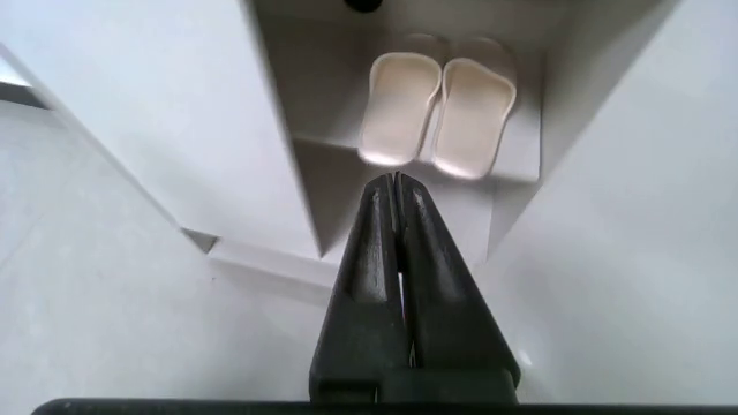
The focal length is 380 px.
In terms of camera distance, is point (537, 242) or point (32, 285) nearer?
point (537, 242)

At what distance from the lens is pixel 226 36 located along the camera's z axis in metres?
0.303

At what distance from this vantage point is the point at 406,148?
472mm

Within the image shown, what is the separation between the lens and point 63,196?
924 mm

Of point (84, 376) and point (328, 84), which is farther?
point (84, 376)

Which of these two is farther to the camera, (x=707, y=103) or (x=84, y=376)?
(x=84, y=376)

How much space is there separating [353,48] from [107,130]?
1.137 feet

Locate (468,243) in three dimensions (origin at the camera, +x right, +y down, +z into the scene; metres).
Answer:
(0.184, 0.067, 0.681)

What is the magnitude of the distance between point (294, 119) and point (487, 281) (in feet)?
1.194

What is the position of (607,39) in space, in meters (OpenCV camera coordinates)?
(0.203, -0.141, 0.317)

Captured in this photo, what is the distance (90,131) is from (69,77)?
9.9 centimetres

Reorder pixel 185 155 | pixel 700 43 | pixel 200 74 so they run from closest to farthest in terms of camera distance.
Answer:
pixel 700 43, pixel 200 74, pixel 185 155

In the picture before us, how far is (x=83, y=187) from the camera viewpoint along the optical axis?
0.932 metres

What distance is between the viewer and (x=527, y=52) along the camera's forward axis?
1.823 feet

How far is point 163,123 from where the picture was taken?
0.428 m

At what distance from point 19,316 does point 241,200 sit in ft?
2.175

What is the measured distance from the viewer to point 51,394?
726mm

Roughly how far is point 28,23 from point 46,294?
2.352ft

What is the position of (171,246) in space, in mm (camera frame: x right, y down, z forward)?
(-440, 89, 854)

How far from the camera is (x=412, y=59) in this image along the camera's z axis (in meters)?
0.503

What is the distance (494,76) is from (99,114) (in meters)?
0.486

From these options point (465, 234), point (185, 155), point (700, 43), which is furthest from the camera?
point (465, 234)

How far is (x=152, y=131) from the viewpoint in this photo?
0.446 m
